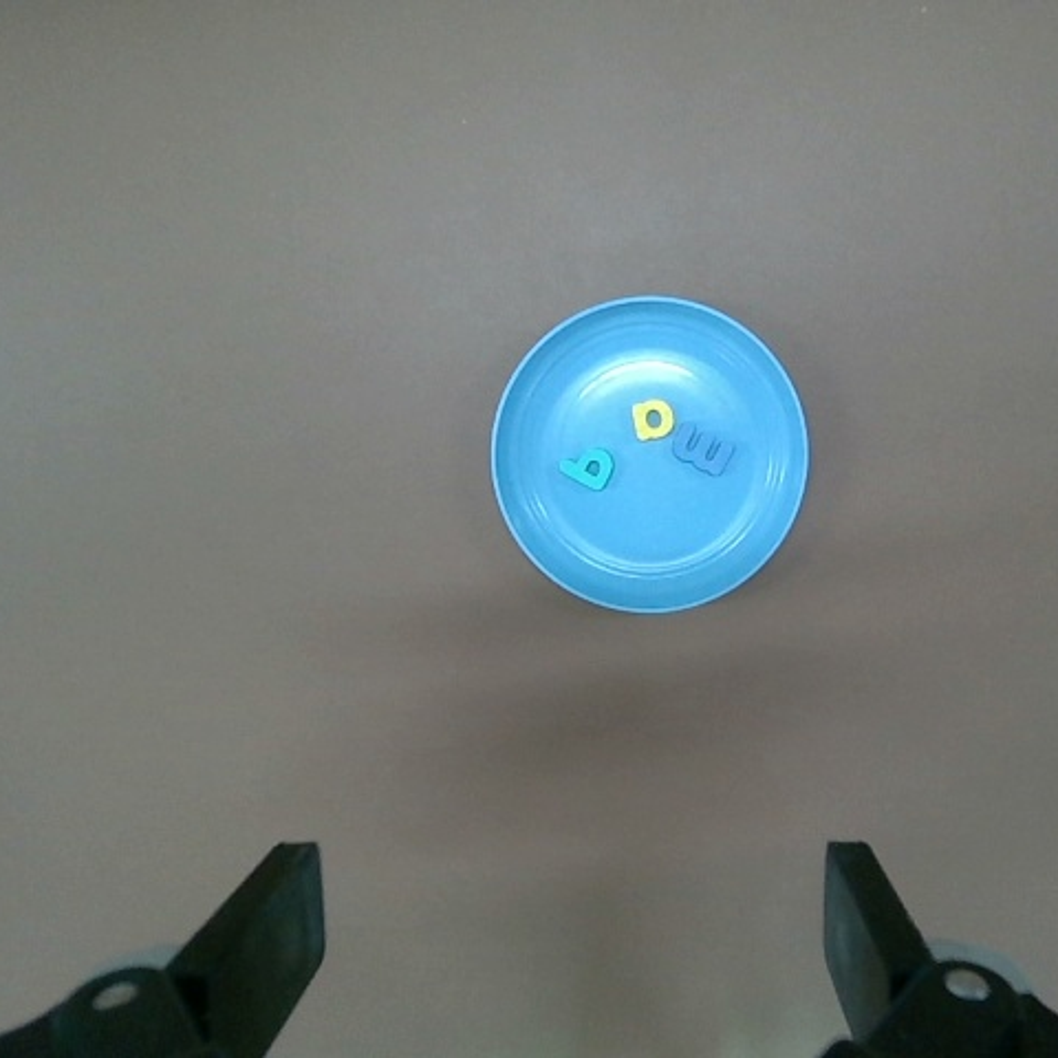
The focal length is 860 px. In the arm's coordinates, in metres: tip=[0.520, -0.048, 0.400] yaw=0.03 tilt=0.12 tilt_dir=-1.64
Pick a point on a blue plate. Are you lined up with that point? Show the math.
Blue plate: pixel (646, 554)
Where the gripper would land: (622, 507)
Error right in the picture ≈ 0.016 m
Error up in the picture ≈ -0.030 m
Picture right, in the arm's axes = (cos(yaw), sin(yaw)) = (cos(0.03), sin(0.03)) = (1.000, 0.030)
Picture up, in the arm's axes = (-sin(yaw), cos(yaw)) = (-0.030, 1.000)
Move = error right × picture right + error up × picture up = 0.016 × (1.000, 0.030) + (-0.030) × (-0.030, 1.000) = (0.017, -0.030) m
New position = tip + move = (0.520, -0.048) + (0.017, -0.030) = (0.537, -0.078) m
Length of the move = √(0.017² + (-0.030)²) = 0.034 m
Lined up (within 0.02 m)? 0.034 ≥ 0.02, so no
